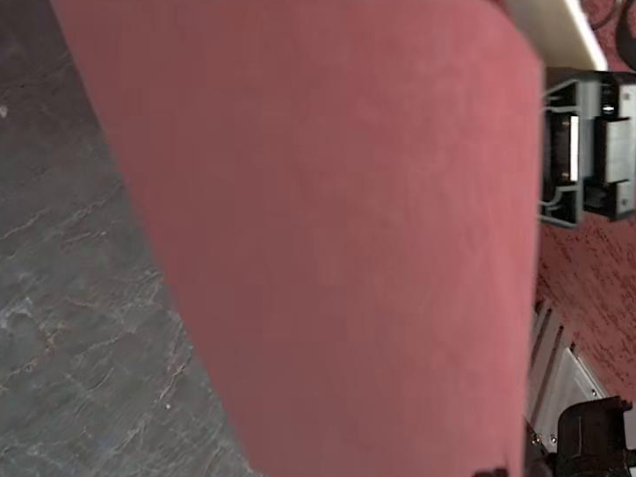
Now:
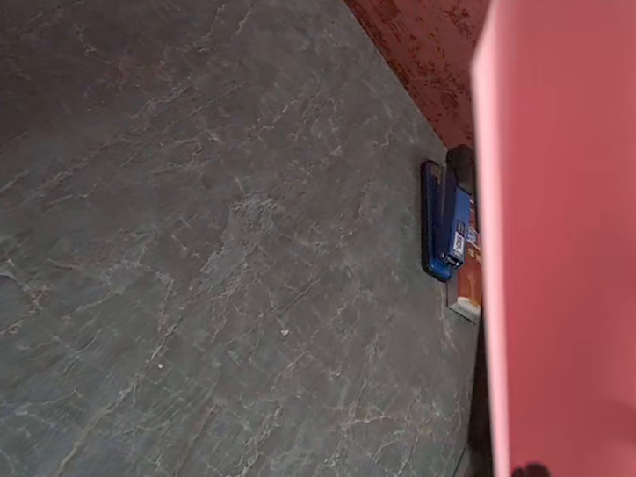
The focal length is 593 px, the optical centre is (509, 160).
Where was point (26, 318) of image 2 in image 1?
[41, 357]
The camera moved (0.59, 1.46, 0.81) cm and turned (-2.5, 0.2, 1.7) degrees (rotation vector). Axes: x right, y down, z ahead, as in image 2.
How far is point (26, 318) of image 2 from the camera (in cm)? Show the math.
In image 1: (41, 357)
Lens distortion: small, but non-square pixels can throw off triangulation
Depth by eye ≈ 31.9 cm
